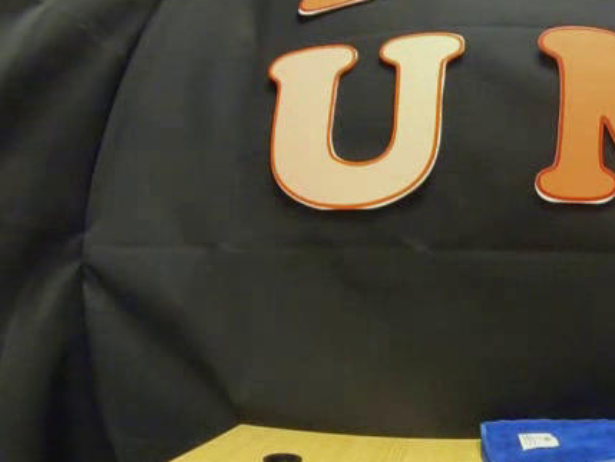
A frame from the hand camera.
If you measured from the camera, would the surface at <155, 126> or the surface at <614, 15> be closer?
the surface at <614, 15>
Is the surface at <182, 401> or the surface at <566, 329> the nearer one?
the surface at <566, 329>
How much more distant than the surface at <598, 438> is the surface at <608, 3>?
10.7 cm
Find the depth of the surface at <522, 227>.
57.2 cm
